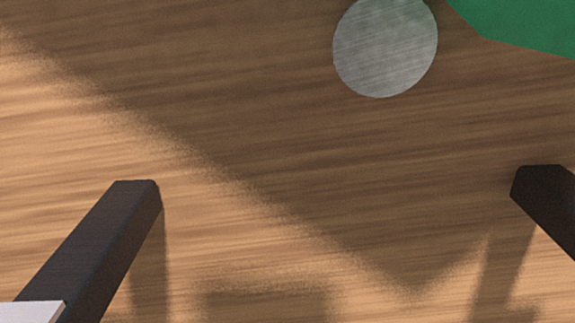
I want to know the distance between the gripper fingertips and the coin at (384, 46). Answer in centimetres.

3.8 centimetres

